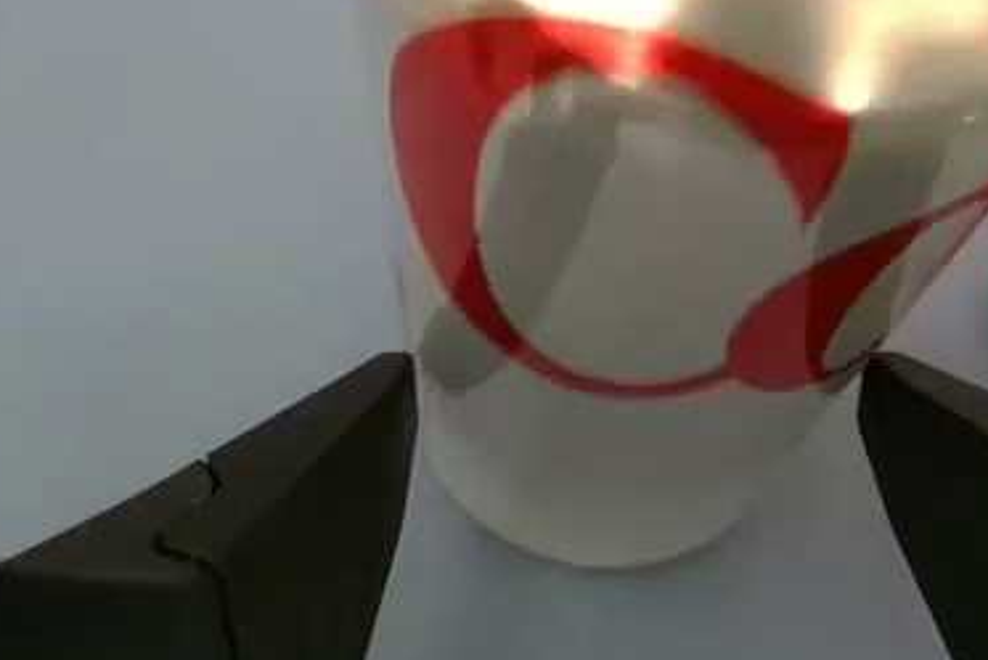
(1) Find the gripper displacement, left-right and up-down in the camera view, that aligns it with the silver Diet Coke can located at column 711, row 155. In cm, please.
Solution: 0.2 to the right, 3.9 up
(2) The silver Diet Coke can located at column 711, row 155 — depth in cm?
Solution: 6.6
